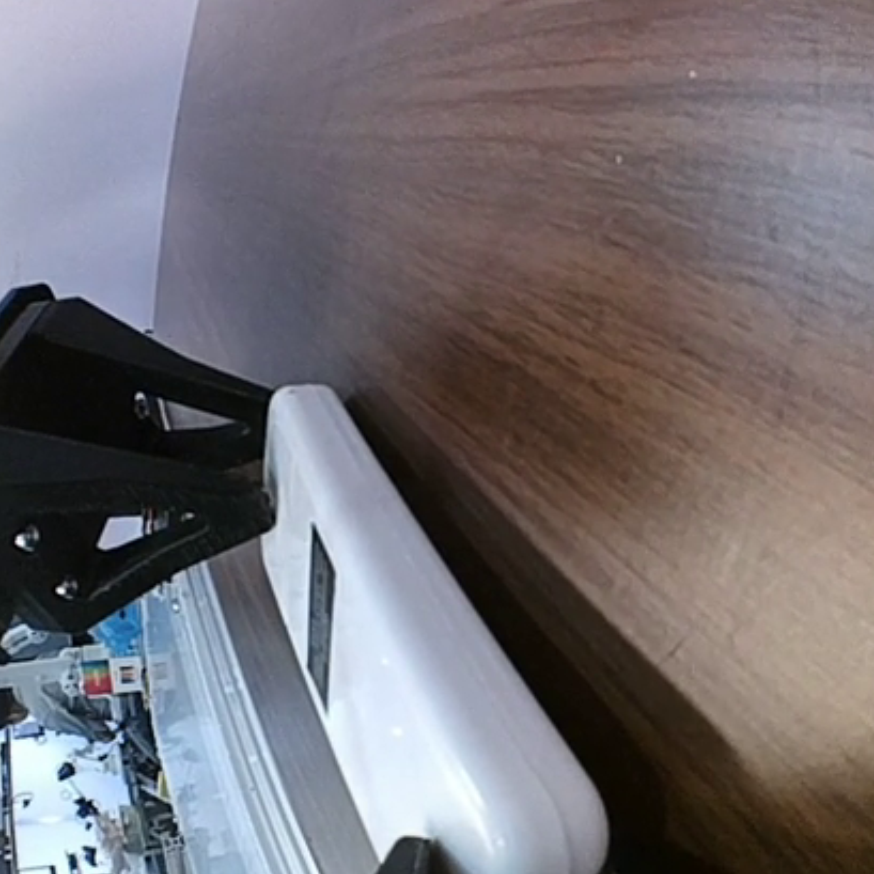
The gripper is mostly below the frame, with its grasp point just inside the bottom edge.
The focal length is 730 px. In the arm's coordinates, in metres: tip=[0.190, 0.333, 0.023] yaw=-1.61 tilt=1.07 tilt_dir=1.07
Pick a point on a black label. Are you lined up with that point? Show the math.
Black label: at (323, 571)
Going straight down, the gripper lands at: (513, 868)
Offset right in the image ≈ -0.048 m
Offset up in the image ≈ 0.039 m
Image right, in the arm's axes = (cos(yaw), sin(yaw)) = (cos(-1.61), sin(-1.61)) = (-0.039, -0.999)
Image up, in the arm's axes = (-sin(yaw), cos(yaw)) = (0.999, -0.039)
Move = offset right * image right + offset up * image up = -0.048 * (-0.039, -0.999) + 0.039 * (0.999, -0.039) = (0.041, 0.046) m
Target = tip + move = (0.190, 0.333) + (0.041, 0.046) = (0.231, 0.379) m
Length of the move = sqrt(0.041^2 + 0.046^2) = 0.062 m
Lined up (within 0.02 m)? 0.062 >= 0.02, so no
